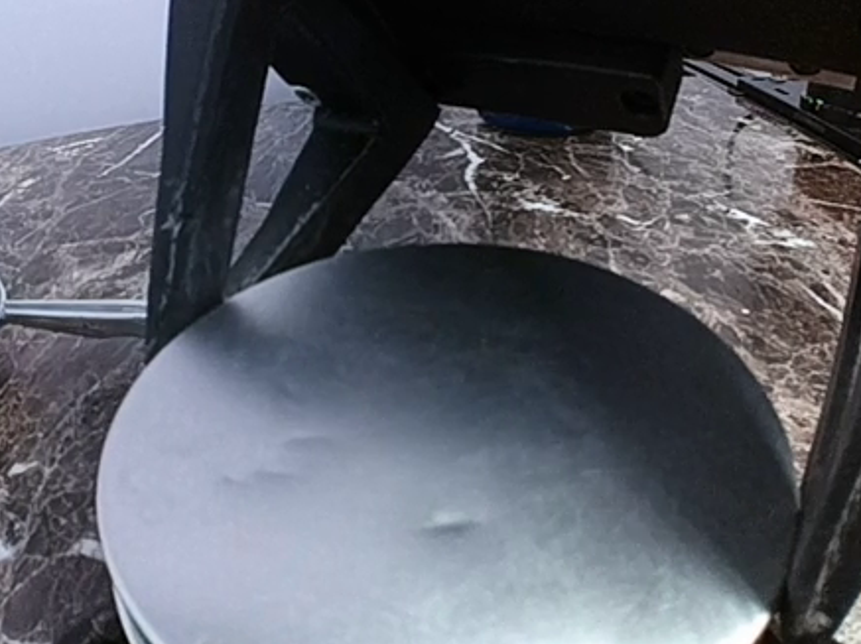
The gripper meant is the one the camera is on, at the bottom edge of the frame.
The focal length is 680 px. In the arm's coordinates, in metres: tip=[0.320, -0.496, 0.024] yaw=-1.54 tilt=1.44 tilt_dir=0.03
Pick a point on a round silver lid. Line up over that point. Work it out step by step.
Round silver lid: at (448, 497)
Going straight down, the gripper lands at: (438, 636)
Gap right in the image ≈ 0.002 m
Gap up in the image ≈ -0.005 m, ignoring height (the point only appears above the landing spot because of the viewpoint)
Image right, in the arm's axes = (cos(yaw), sin(yaw)) = (cos(-1.54), sin(-1.54)) = (0.031, -1.000)
Image up, in the arm's axes = (-sin(yaw), cos(yaw)) = (1.000, 0.031)
Move = gap right × image right + gap up × image up = 0.002 × (0.031, -1.000) + (-0.005) × (1.000, 0.031) = (-0.005, -0.002) m
New position = tip + move = (0.320, -0.496) + (-0.005, -0.002) = (0.315, -0.498) m
Length of the move = √((-0.005)² + (-0.002)²) = 0.005 m
Lined up already (within 0.02 m)? 0.005 < 0.02, so yes
